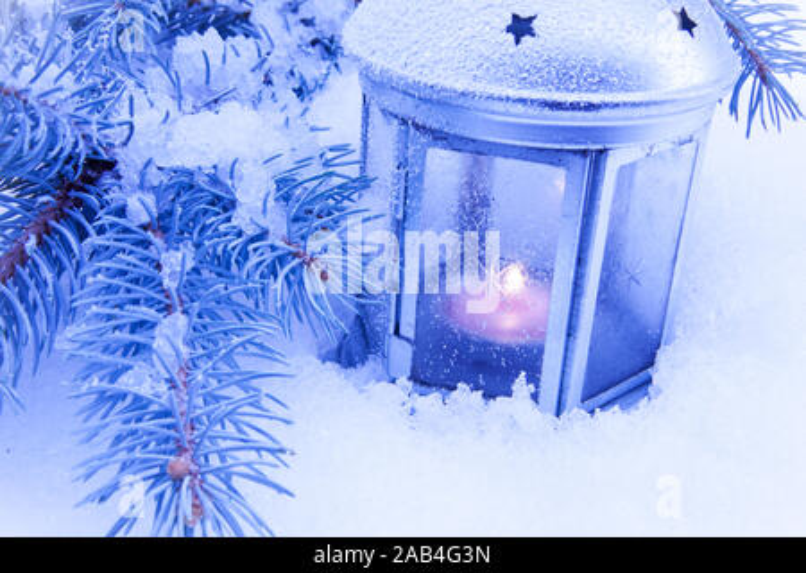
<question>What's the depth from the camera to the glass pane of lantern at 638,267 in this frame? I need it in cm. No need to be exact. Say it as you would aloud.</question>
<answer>Fifty centimetres.</answer>
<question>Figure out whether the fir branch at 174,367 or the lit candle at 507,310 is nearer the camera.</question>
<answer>The fir branch.</answer>
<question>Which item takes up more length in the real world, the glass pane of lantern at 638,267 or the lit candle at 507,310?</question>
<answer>The glass pane of lantern.</answer>
